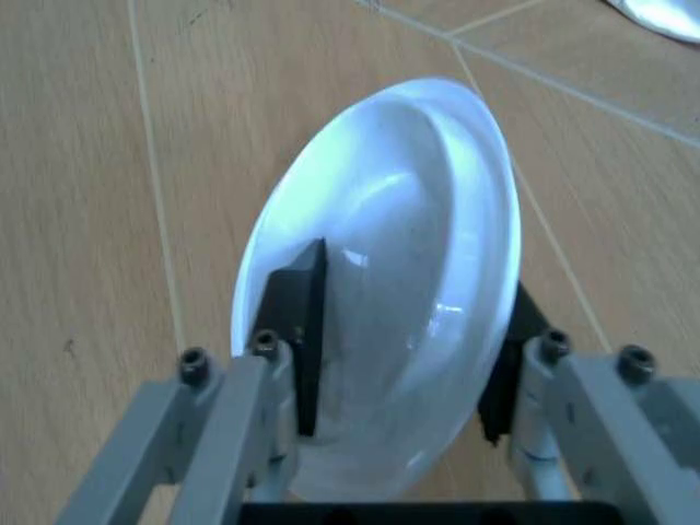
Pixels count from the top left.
Compute the depth of the spot at [271, 224] in camera coordinates.
0.144 m.
I want to know how far the spot at [403, 176] is from the camera.
0.137 m.
How far does the spot at [385, 130] lie from the point of view of this shot?
0.139 m.
how far away is the spot at [342, 185] from the camera in this shot
0.145 m.
